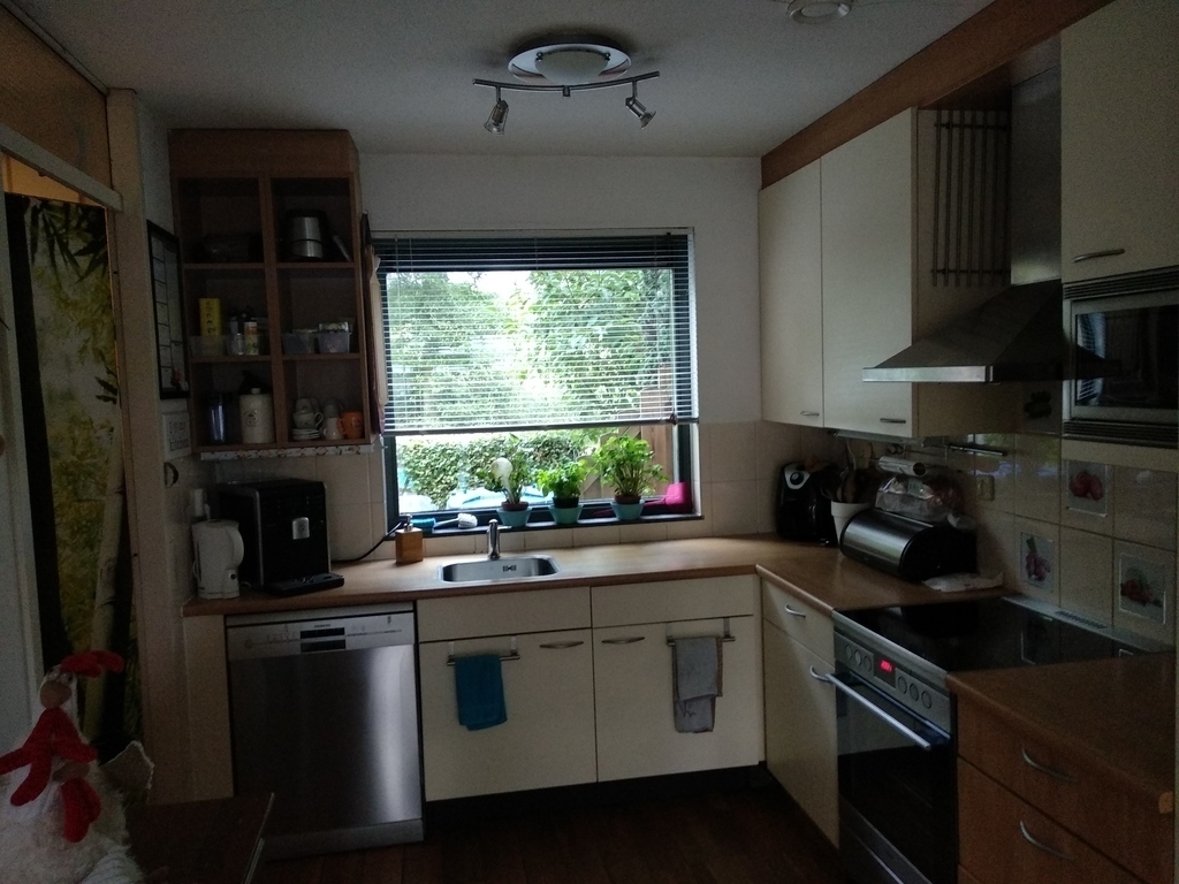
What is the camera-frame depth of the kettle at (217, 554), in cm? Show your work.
Opposite edges: (216, 520), (222, 598)
Physical size across the line of sight ~ 26.7 cm
Size in the image = sqrt((222 - 216)**2 + (598 - 520)**2) = 78 px
Focal length ~ 890 px
Distance from the camera = focal length * physical size / size in the image = 890 * 26.7 / 78 = 304.7 cm
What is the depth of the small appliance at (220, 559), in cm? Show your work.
Opposite edges: (216, 520), (222, 598)
Physical size across the line of sight ~ 26.7 cm
Size in the image = sqrt((222 - 216)**2 + (598 - 520)**2) = 78 px
Distance from the camera = focal length * physical size / size in the image = 890 * 26.7 / 78 = 304.7 cm
